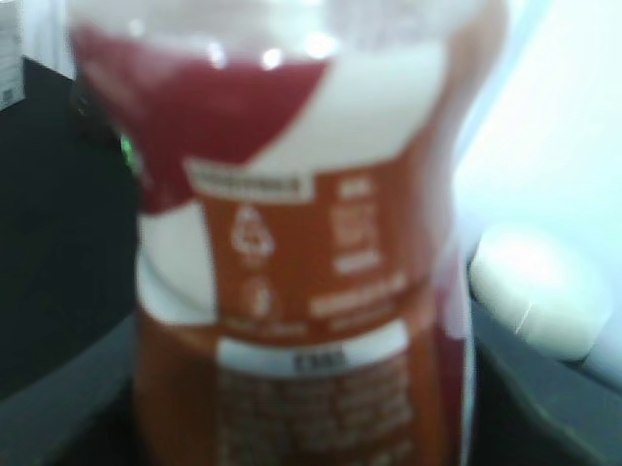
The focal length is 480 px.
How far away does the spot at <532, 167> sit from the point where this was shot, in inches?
13.8 in
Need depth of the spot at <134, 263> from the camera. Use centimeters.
30.1 cm
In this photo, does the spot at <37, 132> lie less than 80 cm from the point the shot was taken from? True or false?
True
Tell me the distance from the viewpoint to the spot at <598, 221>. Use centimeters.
35.1 cm
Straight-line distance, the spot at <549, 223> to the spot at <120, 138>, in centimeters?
33.8 cm
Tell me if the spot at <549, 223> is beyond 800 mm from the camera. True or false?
False
